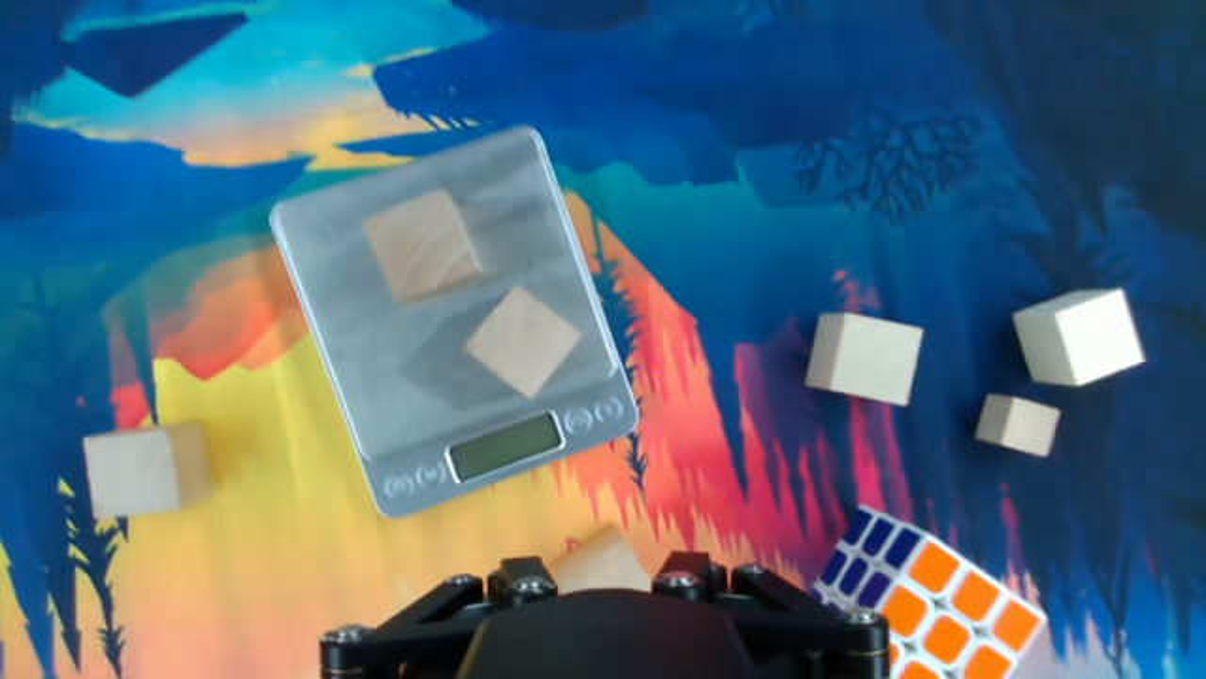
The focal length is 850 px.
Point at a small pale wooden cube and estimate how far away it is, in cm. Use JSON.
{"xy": [147, 463], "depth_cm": 29.7}
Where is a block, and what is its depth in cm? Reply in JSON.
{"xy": [1078, 336], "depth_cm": 33.0}
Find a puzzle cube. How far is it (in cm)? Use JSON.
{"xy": [965, 625], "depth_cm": 30.1}
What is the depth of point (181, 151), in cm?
32.6
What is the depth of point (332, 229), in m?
0.319
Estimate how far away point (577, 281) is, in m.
0.326
